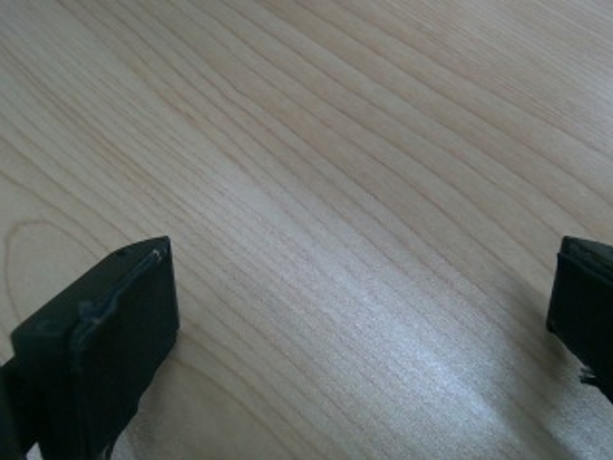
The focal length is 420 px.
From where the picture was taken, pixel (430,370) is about 4 inches away.
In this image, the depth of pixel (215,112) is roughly 5 inches.
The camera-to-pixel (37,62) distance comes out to 6 inches.
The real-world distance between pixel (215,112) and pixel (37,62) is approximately 3 inches.
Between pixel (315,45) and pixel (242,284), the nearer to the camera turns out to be pixel (242,284).
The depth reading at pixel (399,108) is 5 inches.
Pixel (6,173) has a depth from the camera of 5 inches.
